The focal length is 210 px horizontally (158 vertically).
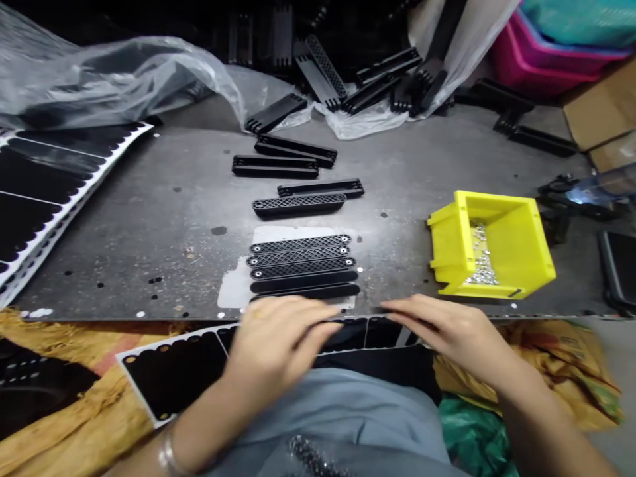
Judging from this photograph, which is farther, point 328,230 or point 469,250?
point 328,230

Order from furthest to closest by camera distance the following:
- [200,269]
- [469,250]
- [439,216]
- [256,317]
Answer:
[439,216]
[200,269]
[469,250]
[256,317]

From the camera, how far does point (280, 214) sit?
1.051 feet

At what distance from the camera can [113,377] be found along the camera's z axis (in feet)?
0.887

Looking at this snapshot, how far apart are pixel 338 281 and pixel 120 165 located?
39.5 centimetres

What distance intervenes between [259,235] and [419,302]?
23.6cm

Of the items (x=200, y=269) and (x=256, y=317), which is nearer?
(x=256, y=317)

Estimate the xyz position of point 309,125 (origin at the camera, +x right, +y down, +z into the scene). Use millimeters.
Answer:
(-16, -274, 390)

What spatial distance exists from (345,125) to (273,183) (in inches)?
8.01

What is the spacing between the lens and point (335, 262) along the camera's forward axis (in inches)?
10.73

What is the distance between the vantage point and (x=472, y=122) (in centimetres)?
44.2

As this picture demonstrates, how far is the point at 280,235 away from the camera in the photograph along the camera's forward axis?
0.313 metres

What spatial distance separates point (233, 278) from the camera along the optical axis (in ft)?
0.938

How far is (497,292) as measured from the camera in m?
0.283

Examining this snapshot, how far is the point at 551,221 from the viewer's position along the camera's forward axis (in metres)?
0.370

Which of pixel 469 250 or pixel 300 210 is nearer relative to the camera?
pixel 469 250

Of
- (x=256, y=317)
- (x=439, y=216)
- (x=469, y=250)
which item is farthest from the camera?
(x=439, y=216)

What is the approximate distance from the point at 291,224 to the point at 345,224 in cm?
8.5

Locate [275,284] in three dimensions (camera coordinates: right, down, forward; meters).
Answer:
(-0.053, 0.074, 0.256)

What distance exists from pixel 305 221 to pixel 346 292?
0.148 m

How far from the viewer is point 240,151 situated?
1.153ft

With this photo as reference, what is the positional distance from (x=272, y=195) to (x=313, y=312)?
0.795ft

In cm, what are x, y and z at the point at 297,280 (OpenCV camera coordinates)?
(-2.6, 7.0, 26.0)
